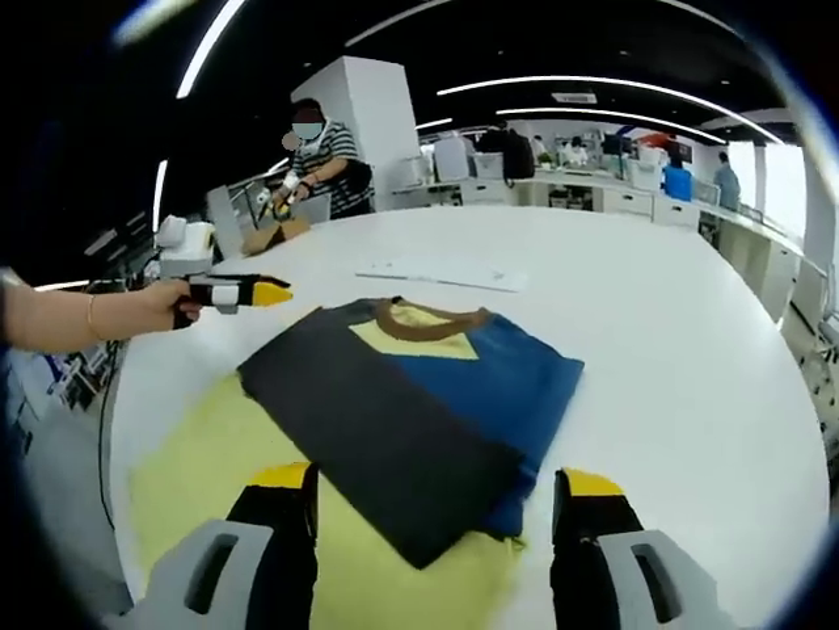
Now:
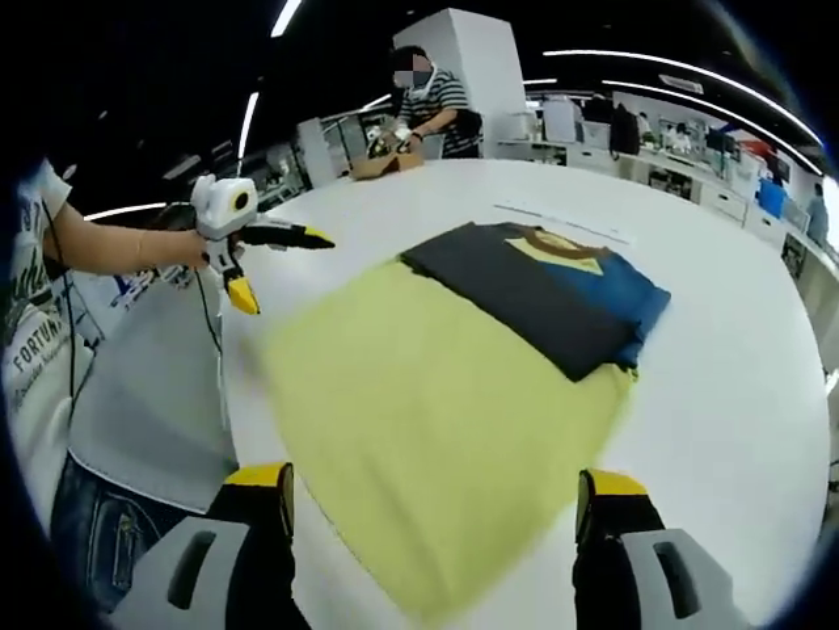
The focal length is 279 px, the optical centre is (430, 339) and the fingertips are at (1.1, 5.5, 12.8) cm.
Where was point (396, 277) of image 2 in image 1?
[227, 405]
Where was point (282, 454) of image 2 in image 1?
out of view
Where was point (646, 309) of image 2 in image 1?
[543, 412]
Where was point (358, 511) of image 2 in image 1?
out of view
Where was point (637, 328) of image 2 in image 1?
[523, 460]
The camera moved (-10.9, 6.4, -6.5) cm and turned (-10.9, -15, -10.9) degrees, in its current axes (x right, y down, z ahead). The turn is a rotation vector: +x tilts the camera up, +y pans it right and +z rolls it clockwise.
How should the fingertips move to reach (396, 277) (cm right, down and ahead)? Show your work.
Same point in image 1: (227, 405)
Lens distortion: too large to triangulate
Depth ≈ 34.9 cm
Right of the camera ≈ -4.3 cm
Down from the camera ≈ -7.9 cm
From the fingertips = (right, down, depth) - fingertips = (-4.3, -7.9, 34.9) - (1.1, 5.5, 12.8) = (-5.4, -13.4, 22.1) cm
Between the fingers? no
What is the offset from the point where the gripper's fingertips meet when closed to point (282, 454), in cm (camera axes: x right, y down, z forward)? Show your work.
Same point in image 1: out of view, so can't triangulate
Depth ≈ 19.2 cm
Right of the camera ≈ -12.2 cm
Down from the camera ≈ 9.5 cm
From the fingertips = (right, down, depth) - fingertips = (-12.2, 9.5, 19.2) - (1.1, 5.5, 12.8) = (-13.3, 4.0, 6.4) cm
Between the fingers? no
